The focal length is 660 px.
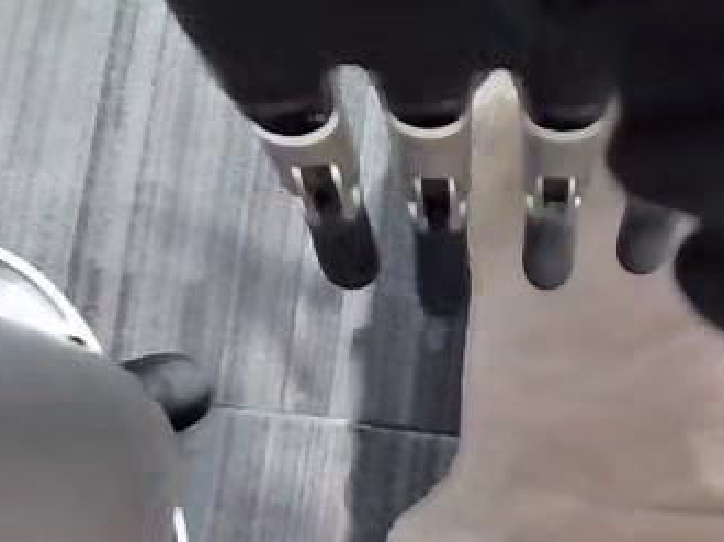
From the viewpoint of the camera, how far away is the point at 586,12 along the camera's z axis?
0.199ft

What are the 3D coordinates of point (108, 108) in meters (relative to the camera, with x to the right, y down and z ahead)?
(-0.202, -0.128, 0.649)

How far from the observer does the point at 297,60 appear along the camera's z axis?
0.306 ft

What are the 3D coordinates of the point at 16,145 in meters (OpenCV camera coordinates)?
(-0.266, -0.092, 0.633)

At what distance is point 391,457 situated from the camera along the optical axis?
1.959 feet

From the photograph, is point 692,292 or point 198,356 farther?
point 198,356

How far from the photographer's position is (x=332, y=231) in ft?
0.496

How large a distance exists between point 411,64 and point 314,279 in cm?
54.5

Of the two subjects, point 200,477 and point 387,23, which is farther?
point 200,477

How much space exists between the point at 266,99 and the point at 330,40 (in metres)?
0.018

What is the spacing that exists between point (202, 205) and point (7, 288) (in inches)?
6.24

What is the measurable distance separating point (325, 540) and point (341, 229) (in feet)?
1.601

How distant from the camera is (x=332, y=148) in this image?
0.417ft

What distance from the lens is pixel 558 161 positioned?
129mm

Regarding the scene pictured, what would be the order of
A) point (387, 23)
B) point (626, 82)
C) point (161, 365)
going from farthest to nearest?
point (161, 365), point (387, 23), point (626, 82)

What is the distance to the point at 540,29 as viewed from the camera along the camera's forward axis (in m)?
0.071

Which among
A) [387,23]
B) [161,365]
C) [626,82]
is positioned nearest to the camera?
[626,82]

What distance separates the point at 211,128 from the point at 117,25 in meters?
0.110

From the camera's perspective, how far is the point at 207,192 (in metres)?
0.640

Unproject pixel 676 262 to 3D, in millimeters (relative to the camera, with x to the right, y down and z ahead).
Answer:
(33, -1, 66)

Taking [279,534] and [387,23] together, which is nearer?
[387,23]

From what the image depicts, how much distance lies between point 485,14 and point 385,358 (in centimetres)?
55.4

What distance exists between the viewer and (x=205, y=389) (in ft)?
1.929
